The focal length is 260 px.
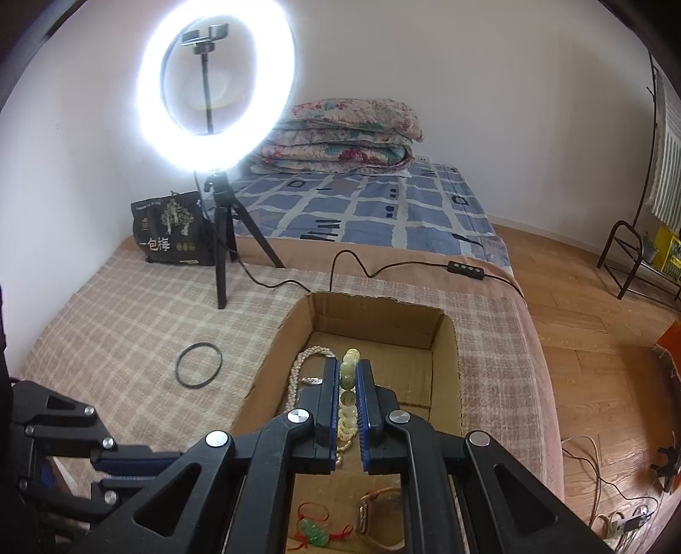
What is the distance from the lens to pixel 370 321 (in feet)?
1.02

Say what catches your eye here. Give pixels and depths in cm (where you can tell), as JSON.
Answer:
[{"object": "black tripod", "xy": [221, 239], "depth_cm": 36.1}, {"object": "wooden floor", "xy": [596, 362]}, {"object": "black printed bag", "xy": [173, 228], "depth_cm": 43.9}]

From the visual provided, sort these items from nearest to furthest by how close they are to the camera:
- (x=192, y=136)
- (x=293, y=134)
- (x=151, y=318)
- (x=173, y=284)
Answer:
(x=192, y=136)
(x=151, y=318)
(x=173, y=284)
(x=293, y=134)

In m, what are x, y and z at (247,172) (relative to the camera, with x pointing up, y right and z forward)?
(0.582, -0.449, 1.084)

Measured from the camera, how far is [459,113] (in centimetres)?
107.0

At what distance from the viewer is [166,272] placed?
0.46m

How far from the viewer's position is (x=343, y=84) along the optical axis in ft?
3.63

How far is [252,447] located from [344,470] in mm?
179

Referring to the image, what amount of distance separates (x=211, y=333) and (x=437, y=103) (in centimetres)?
149.2

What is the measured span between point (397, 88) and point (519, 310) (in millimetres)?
1346

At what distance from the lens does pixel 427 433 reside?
0.07 meters

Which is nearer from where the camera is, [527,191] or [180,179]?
[180,179]

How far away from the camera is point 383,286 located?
1.347ft

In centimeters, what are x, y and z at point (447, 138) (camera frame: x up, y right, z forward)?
(87.9, 58.6, 118.9)

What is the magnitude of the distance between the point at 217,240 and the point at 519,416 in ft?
1.53

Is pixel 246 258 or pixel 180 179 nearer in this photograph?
pixel 246 258

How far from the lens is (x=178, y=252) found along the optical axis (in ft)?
1.50

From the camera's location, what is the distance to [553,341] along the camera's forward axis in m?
0.71
